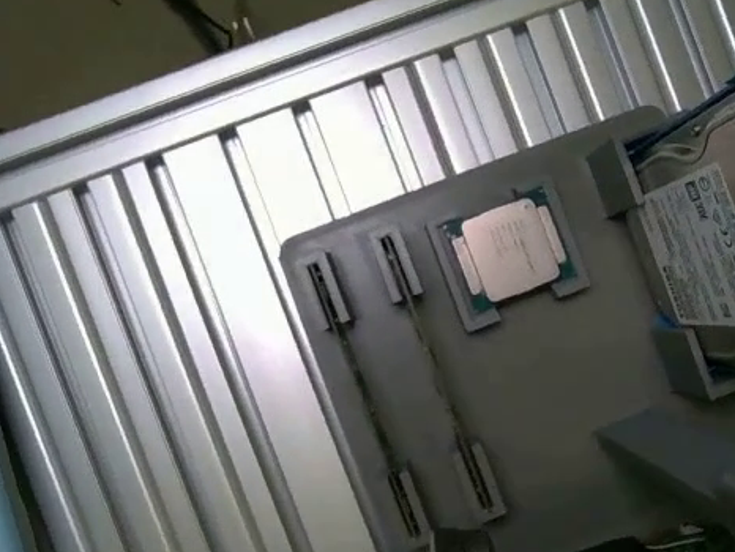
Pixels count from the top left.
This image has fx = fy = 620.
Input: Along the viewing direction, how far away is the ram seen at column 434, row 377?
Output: 30.4 centimeters
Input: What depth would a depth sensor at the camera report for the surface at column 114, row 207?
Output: 32.8 centimeters
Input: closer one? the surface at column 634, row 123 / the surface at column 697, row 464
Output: The surface at column 697, row 464
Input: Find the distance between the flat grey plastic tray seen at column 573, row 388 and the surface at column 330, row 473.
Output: 13.0 centimeters
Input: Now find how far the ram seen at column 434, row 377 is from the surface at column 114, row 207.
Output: 18.5 centimeters
